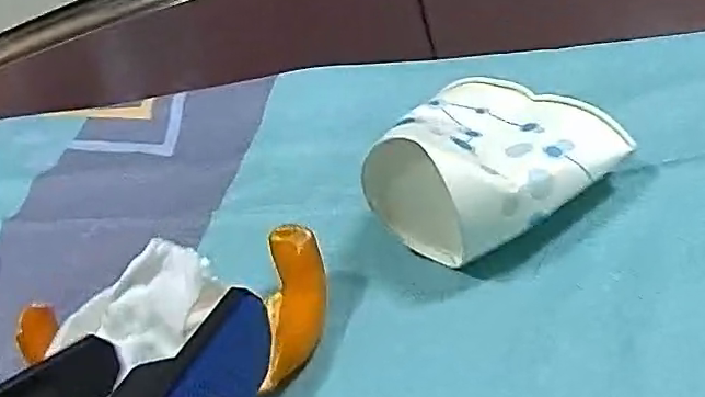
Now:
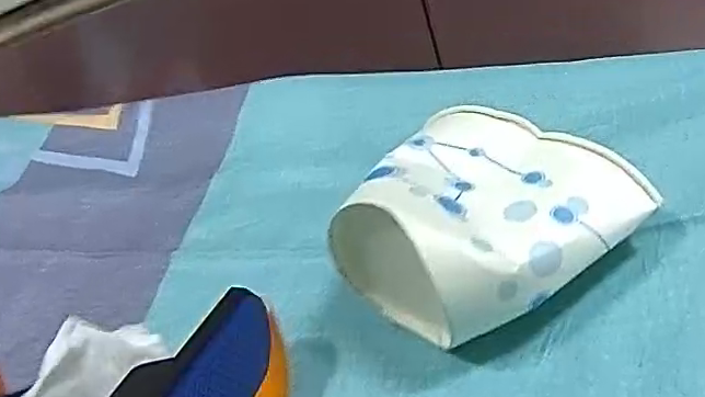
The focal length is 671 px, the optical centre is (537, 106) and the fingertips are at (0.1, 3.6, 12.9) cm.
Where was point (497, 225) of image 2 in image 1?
[500, 159]
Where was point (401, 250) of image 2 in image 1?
[424, 180]
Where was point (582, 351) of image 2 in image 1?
[571, 265]
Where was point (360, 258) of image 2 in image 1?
[386, 195]
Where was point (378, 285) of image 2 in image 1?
[400, 219]
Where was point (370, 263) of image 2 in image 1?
[394, 200]
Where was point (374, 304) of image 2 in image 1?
[397, 236]
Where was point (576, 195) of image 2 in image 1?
[565, 138]
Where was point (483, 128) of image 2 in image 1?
[487, 94]
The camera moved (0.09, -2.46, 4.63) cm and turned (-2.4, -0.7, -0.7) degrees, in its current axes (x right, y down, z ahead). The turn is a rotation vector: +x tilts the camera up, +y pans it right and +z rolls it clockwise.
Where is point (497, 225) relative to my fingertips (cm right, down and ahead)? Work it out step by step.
Same point in image 1: (500, 159)
Lens distortion: small
Corrected for the turn = (500, 159) rotated by (2.4, 0.7, 0.7) degrees = (508, 130)
Disparity in y = 130 - 225 = -95 px
Pixels from centre = 130 - 106 = 24 px
Depth = (focal length * move down - pixels from centre * move ahead) / disparity = (671 * (-2.46) - 24 * 4.63) / (-95) = (-1650.66 - 111.12) / (-95) = -1761.78 / (-95) = 18.5 cm
Right of the camera = (x - centre x) * depth / focal length = (497 - 537) * 18.5 / 671 = -1.1 cm
Down from the camera = (y - centre y) * depth / focal length = (225 - 106) * 18.5 / 671 = 3.3 cm
Offset = (right, down, depth) - fingertips = (-1.1, 3.3, 18.5) - (0.1, 3.6, 12.9) = (-1.2, -0.3, 5.6) cm
Would the fingertips close on that exact spot? no
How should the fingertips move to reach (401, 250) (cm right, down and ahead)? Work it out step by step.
Same point in image 1: (424, 180)
Lens distortion: small
Corrected for the turn = (424, 180) rotated by (2.4, 0.7, 0.7) degrees = (432, 150)
Disparity in y = 150 - 250 = -100 px
Pixels from centre = 150 - 106 = 44 px
Depth = (focal length * move down - pixels from centre * move ahead) / disparity = (671 * (-2.46) - 44 * 4.63) / (-100) = (-1650.66 - 203.72) / (-100) = -1854.38 / (-100) = 18.5 cm
Right of the camera ≈ -3.9 cm
Down from the camera ≈ 4.1 cm
Offset = (right, down, depth) - fingertips = (-3.9, 4.1, 18.5) - (0.1, 3.6, 12.9) = (-4.0, 0.5, 5.6) cm
Would the fingertips close on that exact spot? no
